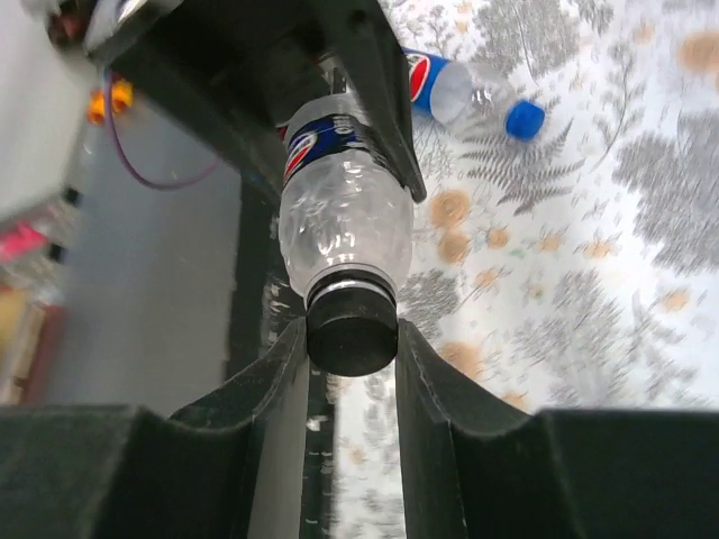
Q1. With a dark bar growing down from the image's top, would the blue cap at x=525, y=118 stay uncovered longer than the black cap at x=353, y=319?
A1. no

Q2. Which way, left or right in the image, would the blue cap at x=525, y=118 be shoved if the black cap at x=353, y=319 were pushed straight into it?
A2. right

Q3. Taking image rows numbered from the bottom, is the row of the black cap at x=353, y=319 minus the row of the blue cap at x=525, y=118 positive or negative?
A3. negative

Q4. In a horizontally flipped copy of this photo, which side would the blue cap at x=525, y=118 be on compared with the black cap at x=353, y=319, left or right?
A4. left

